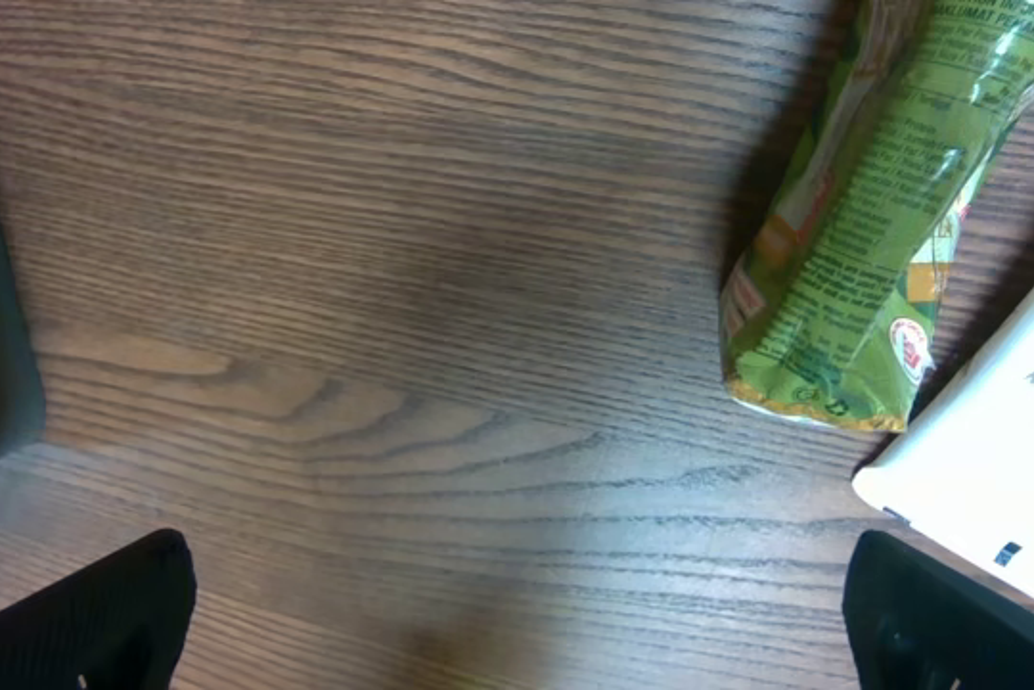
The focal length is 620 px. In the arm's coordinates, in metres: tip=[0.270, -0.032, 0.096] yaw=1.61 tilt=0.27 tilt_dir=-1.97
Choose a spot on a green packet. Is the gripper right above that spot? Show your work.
Green packet: at (950, 64)
Where the gripper would land: (588, 344)
Error right in the picture ≈ 0.062 m
Error up in the picture ≈ 0.074 m
Picture right, in the arm's axes = (cos(yaw), sin(yaw)) = (cos(1.61), sin(1.61)) = (-0.039, 0.999)
Picture up, in the arm's axes = (-sin(yaw), cos(yaw)) = (-0.999, -0.039)
Move = error right × picture right + error up × picture up = 0.062 × (-0.039, 0.999) + 0.074 × (-0.999, -0.039) = (-0.076, 0.059) m
New position = tip + move = (0.270, -0.032) + (-0.076, 0.059) = (0.194, 0.027) m
Distance to move = √((-0.076)² + 0.059²) = 0.096 m
Lined up (within 0.02 m)? 0.096 ≥ 0.02, so no
